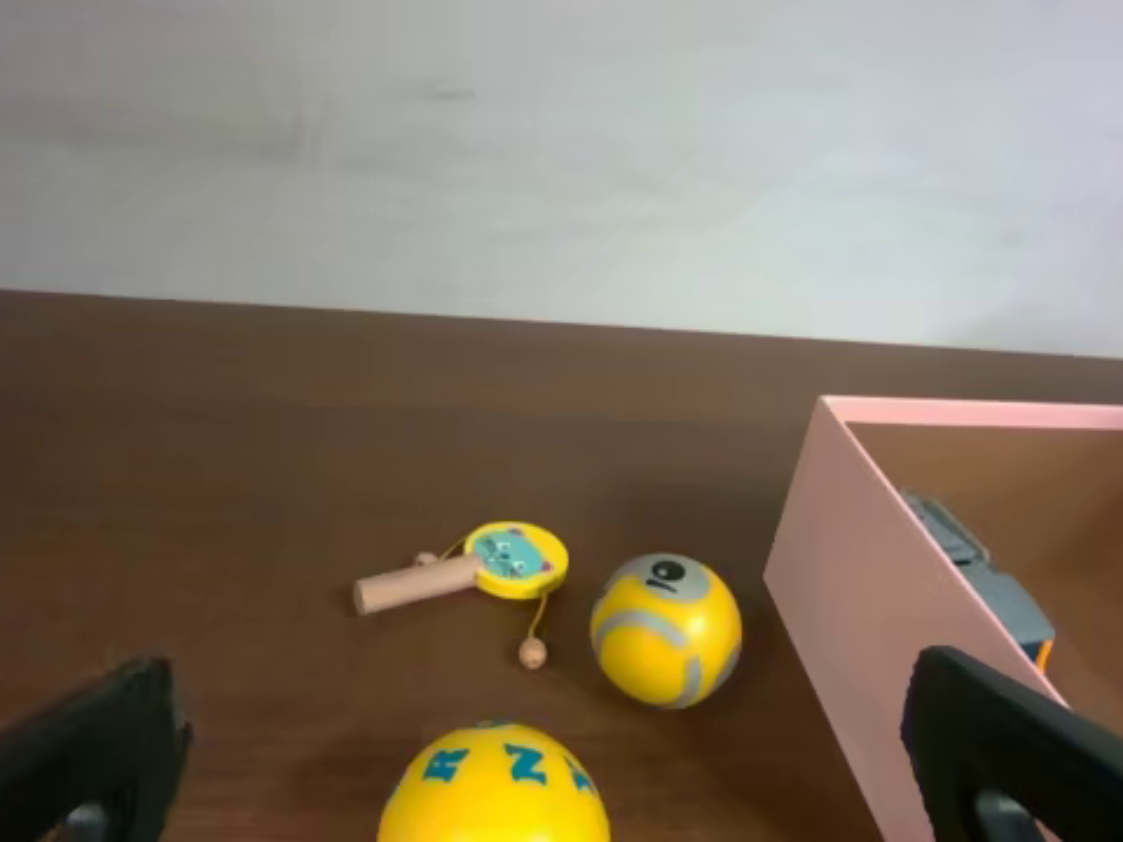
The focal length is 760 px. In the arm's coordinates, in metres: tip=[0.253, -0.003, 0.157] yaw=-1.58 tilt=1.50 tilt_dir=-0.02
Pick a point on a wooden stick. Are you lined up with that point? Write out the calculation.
Wooden stick: pixel (443, 576)
Going straight down, the gripper lands: below the image
Gap right in the image ≈ -0.034 m
Gap up in the image ≈ 0.193 m
Image right, in the arm's axes = (cos(yaw), sin(yaw)) = (cos(-1.58), sin(-1.58)) = (-0.009, -1.000)
Image up, in the arm's axes = (-sin(yaw), cos(yaw)) = (1.000, -0.009)
Move = gap right × image right + gap up × image up = -0.034 × (-0.009, -1.000) + 0.193 × (1.000, -0.009) = (0.193, 0.032) m
Goal = tip + move = (0.253, -0.003) + (0.193, 0.032) = (0.446, 0.029) m
Length of the move = √(0.193² + 0.032²) = 0.196 m
Lined up (within 0.02 m)? 0.196 ≥ 0.02, so no
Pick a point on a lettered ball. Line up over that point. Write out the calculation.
Lettered ball: pixel (667, 620)
Going straight down, the gripper lands: below the image
Gap right in the image ≈ 0.053 m
Gap up in the image ≈ 0.135 m
Image right, in the arm's axes = (cos(yaw), sin(yaw)) = (cos(-1.58), sin(-1.58)) = (-0.009, -1.000)
Image up, in the arm's axes = (-sin(yaw), cos(yaw)) = (1.000, -0.009)
Move = gap right × image right + gap up × image up = 0.053 × (-0.009, -1.000) + 0.135 × (1.000, -0.009) = (0.135, -0.054) m
Goal = tip + move = (0.253, -0.003) + (0.135, -0.054) = (0.388, -0.057) m
Length of the move = √(0.135² + (-0.054)²) = 0.145 m
Lined up before the move (within 0.02 m)? 0.145 ≥ 0.02, so no
